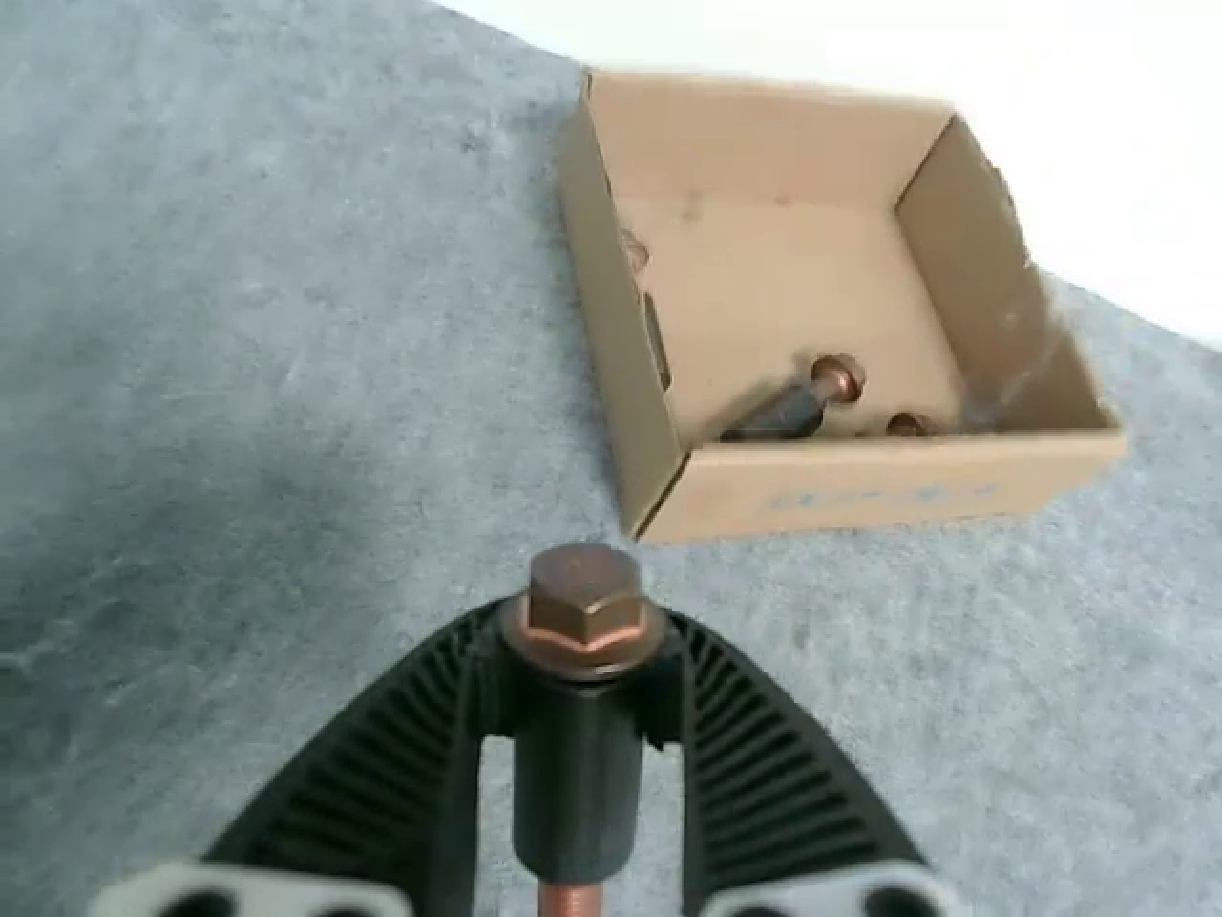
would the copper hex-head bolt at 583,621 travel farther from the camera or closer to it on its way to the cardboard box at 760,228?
farther

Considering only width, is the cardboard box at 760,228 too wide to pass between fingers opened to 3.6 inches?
yes

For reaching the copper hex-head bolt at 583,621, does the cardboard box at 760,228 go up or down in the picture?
down

